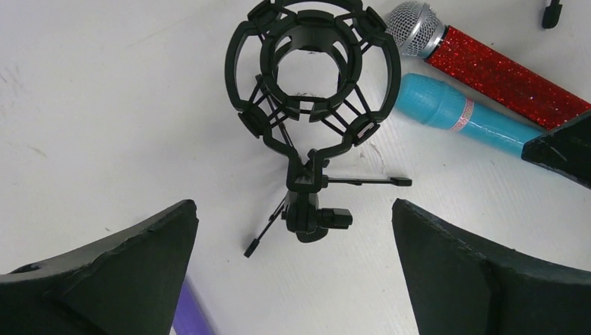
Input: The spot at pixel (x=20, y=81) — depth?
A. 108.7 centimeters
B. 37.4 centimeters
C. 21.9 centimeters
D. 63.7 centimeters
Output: B
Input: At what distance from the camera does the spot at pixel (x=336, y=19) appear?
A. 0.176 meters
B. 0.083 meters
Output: A
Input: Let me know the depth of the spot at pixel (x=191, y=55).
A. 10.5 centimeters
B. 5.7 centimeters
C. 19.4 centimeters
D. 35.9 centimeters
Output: D
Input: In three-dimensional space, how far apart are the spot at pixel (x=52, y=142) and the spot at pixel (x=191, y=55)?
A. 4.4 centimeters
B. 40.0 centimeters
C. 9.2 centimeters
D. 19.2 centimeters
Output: D
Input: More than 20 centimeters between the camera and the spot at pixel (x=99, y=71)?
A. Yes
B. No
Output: A
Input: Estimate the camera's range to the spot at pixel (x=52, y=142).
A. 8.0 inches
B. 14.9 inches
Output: B
